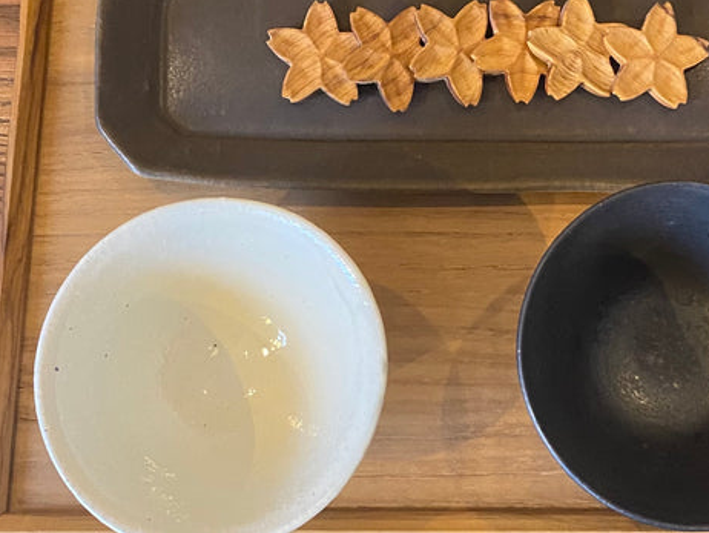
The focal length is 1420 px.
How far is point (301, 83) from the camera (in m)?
0.56
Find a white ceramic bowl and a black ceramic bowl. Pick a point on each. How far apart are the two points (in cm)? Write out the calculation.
White ceramic bowl: pixel (211, 377), depth: about 55.3 cm
Black ceramic bowl: pixel (686, 355), depth: about 55.2 cm
Offset in the image plane: about 18.6 cm
Depth offset = 55.3 - 55.2 = 0.1 cm
Total distance = sqrt(offset in the image plane^2 + depth offset^2) = sqrt(18.6^2 + 0.1^2) = 18.6 cm
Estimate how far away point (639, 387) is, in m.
0.55
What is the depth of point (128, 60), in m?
0.57
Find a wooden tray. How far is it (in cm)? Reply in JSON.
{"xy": [465, 258], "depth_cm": 55.7}
